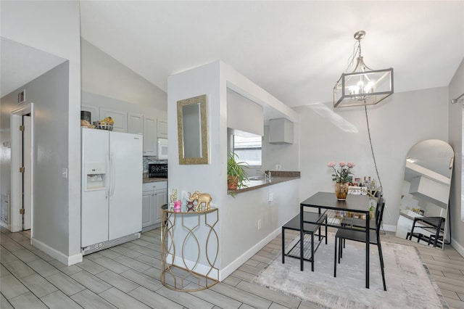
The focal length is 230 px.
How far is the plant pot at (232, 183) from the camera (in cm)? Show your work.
Edge pixels: (232, 175), (232, 189)
Physical span ≈ 16.1 cm
Apparent span = 189 − 175 = 14 px
Depth = focal length × physical span ÷ apparent span = 230 × 16.1 ÷ 14 = 264.5 cm
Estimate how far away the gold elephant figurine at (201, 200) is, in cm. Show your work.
Edge pixels: (188, 200), (211, 200)
Physical span ≈ 23.8 cm
Apparent span = 211 − 188 = 23 px
Depth = focal length × physical span ÷ apparent span = 230 × 23.8 ÷ 23 = 238.0 cm
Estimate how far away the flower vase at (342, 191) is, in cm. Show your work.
Edge pixels: (341, 182), (341, 200)
Physical span ≈ 22.5 cm
Apparent span = 200 − 182 = 18 px
Depth = focal length × physical span ÷ apparent span = 230 × 22.5 ÷ 18 = 287.5 cm
